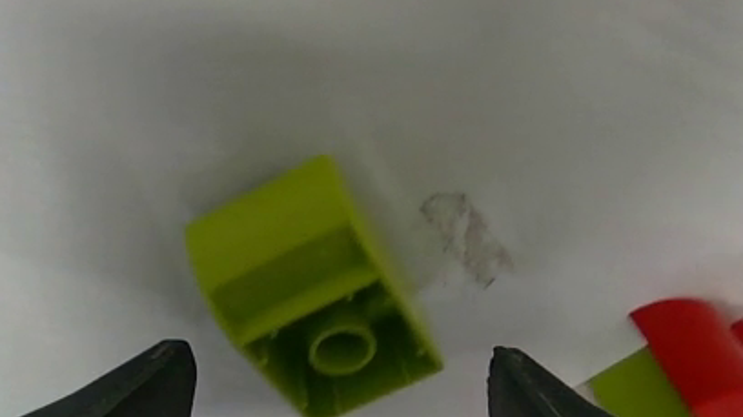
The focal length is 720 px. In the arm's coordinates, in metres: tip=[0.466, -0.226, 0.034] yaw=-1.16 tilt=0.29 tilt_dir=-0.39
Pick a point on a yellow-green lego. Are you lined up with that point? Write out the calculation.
Yellow-green lego: at (301, 288)
Going straight down, the gripper lands at: (331, 358)
Offset right in the picture ≈ -0.006 m
Offset up in the picture ≈ 0.024 m
Picture right, in the arm's axes = (cos(yaw), sin(yaw)) = (cos(-1.16), sin(-1.16)) = (0.399, -0.917)
Picture up, in the arm's axes = (-sin(yaw), cos(yaw)) = (0.917, 0.399)
Move = offset right × picture right + offset up × picture up = -0.006 × (0.399, -0.917) + 0.024 × (0.917, 0.399) = (0.020, 0.015) m
Target = tip + move = (0.466, -0.226) + (0.020, 0.015) = (0.486, -0.211) m
Length of the move = √(0.020² + 0.015²) = 0.025 m
Lined up (within 0.02 m)? 0.025 ≥ 0.02, so no
